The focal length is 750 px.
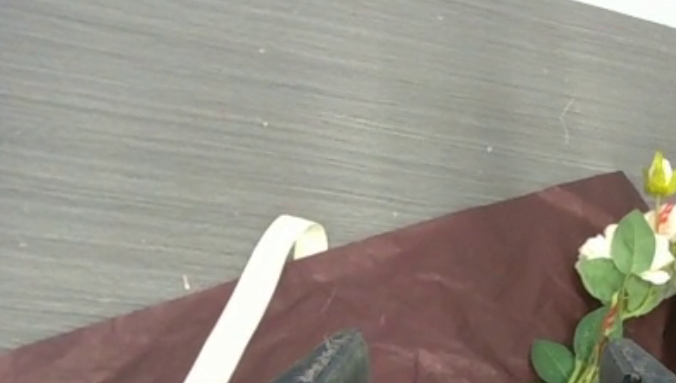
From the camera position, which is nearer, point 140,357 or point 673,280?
point 140,357

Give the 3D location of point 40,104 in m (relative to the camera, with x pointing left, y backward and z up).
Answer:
(0.200, -0.575, 0.058)

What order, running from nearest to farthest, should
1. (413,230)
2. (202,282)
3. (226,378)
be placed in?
(226,378)
(202,282)
(413,230)

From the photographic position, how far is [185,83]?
1.993 ft

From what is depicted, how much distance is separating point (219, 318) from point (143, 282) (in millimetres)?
54

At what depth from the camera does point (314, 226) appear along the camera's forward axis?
0.547 metres

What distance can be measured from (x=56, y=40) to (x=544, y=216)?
1.284 feet

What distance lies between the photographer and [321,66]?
0.642 metres

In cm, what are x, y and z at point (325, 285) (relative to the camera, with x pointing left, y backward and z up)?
(0.7, -53.6, -6.7)

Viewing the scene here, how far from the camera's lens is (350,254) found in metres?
0.553

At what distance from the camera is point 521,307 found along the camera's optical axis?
0.555m

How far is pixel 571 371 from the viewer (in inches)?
20.61

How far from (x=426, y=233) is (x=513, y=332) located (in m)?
0.101

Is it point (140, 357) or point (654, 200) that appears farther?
point (654, 200)

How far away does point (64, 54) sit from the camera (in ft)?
1.971

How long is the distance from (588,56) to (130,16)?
1.348ft

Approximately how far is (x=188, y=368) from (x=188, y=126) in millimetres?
186

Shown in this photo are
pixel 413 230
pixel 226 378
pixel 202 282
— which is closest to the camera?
pixel 226 378

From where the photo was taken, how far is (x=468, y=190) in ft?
1.988

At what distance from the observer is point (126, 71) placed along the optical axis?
0.604m

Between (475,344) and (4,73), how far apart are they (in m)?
0.380

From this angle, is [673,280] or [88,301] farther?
[673,280]

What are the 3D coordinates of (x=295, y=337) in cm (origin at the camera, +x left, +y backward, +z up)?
(2.7, -51.2, -9.9)
